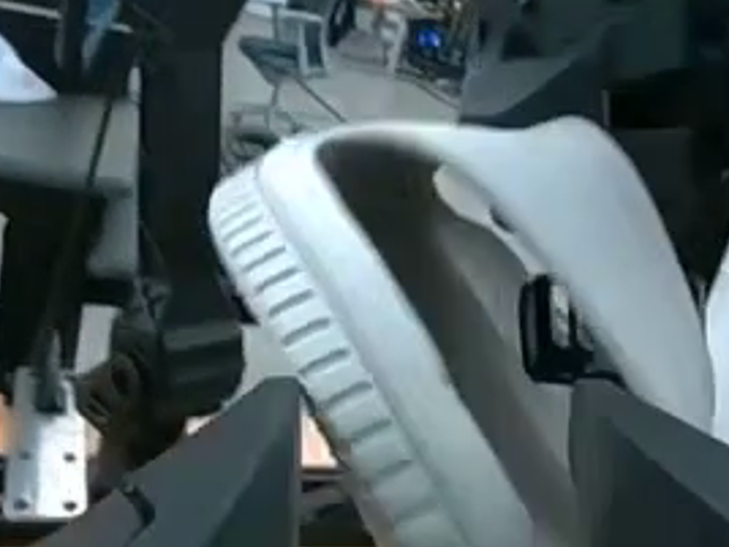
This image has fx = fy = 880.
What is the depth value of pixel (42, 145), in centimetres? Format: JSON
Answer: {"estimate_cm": 86.2}
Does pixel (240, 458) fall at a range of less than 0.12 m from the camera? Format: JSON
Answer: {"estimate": true}
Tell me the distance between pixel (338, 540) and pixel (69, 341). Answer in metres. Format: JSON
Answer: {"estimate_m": 0.307}
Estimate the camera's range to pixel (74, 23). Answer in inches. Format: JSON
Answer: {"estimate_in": 30.2}
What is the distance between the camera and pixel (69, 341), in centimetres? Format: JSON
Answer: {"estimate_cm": 77.5}
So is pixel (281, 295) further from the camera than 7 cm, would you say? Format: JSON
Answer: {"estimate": true}
